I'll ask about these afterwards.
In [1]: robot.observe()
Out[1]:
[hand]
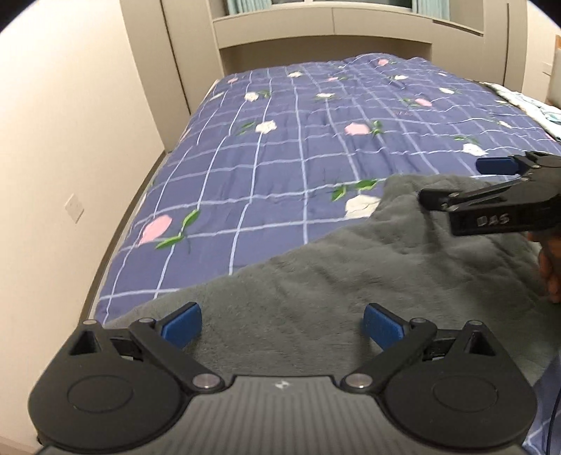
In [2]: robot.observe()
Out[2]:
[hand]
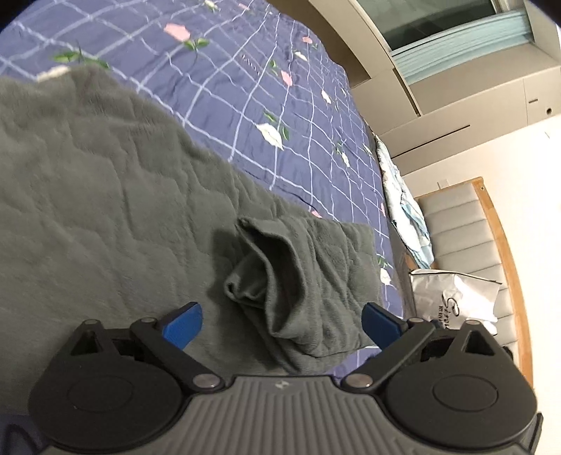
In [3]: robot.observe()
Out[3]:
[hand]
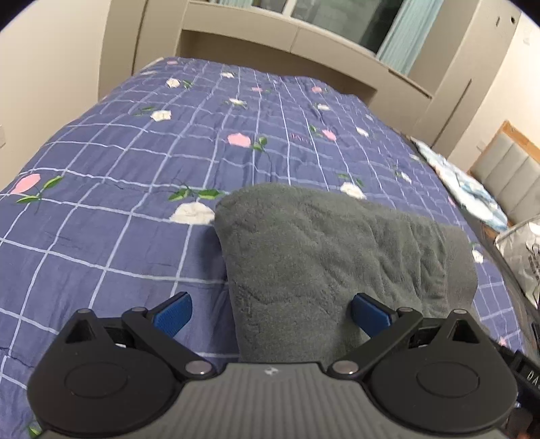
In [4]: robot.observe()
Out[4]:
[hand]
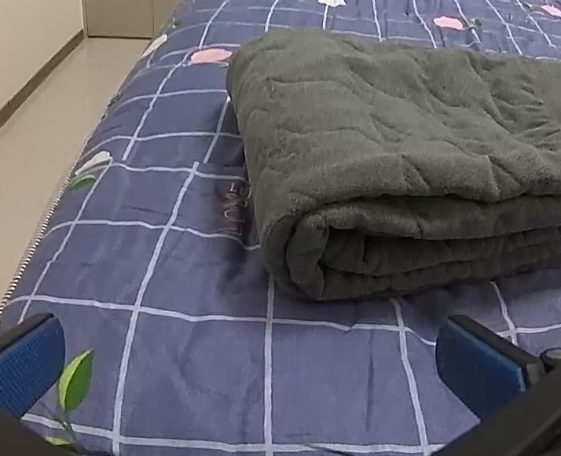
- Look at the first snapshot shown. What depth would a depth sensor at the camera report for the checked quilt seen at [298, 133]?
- 16.2 in.
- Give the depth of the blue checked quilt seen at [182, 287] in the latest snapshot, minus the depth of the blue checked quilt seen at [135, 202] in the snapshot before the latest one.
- 2.3 in.
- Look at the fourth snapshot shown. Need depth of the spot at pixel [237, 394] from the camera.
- 10.1 in.
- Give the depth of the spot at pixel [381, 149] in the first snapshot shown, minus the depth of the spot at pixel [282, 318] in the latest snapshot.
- 2.2 in.
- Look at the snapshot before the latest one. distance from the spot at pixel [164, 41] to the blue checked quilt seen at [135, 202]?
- 57.4 in.
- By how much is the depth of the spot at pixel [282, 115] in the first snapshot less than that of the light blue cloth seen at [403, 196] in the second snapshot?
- 24.0 in.
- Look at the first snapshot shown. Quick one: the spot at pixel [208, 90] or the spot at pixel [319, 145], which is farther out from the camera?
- The spot at pixel [208, 90].
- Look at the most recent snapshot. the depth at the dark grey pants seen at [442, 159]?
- 10.6 in.
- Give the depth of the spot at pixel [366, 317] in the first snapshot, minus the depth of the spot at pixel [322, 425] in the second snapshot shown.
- 3.6 in.
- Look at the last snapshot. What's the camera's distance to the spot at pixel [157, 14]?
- 74.9 in.
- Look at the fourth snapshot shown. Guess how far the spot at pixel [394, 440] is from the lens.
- 9.5 in.
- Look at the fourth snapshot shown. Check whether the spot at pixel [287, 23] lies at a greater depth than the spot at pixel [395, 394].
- Yes.
